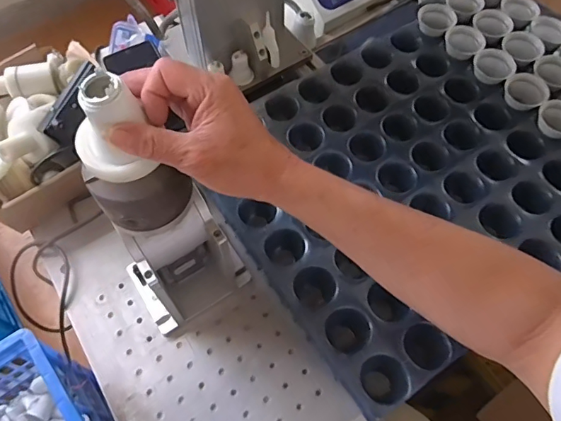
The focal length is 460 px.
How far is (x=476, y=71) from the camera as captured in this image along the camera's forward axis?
0.630 metres

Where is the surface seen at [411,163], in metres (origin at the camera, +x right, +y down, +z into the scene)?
(0.158, -0.058, 0.569)

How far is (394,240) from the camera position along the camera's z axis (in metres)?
0.344

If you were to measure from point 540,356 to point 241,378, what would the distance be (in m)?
0.290

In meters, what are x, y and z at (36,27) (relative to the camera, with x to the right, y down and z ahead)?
(-0.835, -0.625, 1.522)

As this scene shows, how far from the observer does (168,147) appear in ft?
0.989

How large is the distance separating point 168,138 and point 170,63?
0.050m

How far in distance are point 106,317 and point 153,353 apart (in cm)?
7.1

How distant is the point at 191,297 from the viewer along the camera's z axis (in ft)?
1.742

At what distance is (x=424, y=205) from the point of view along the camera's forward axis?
54.1 cm

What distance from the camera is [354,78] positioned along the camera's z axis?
62.7cm

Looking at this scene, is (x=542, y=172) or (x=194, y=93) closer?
(x=194, y=93)

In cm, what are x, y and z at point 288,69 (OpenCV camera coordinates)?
(1.2, -20.5, 66.5)

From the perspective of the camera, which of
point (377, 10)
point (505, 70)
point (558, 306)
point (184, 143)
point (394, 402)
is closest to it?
point (184, 143)

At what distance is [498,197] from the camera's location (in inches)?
21.39

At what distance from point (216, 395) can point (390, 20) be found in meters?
0.655

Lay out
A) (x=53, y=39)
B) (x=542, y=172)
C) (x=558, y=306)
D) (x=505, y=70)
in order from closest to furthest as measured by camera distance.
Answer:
(x=558, y=306), (x=542, y=172), (x=505, y=70), (x=53, y=39)

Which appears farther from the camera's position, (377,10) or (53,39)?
(53,39)

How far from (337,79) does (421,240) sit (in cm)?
34.2

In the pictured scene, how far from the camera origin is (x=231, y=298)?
538mm

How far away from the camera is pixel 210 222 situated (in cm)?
42.8

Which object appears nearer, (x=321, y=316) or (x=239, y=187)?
(x=239, y=187)

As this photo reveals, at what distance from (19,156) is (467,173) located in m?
0.530
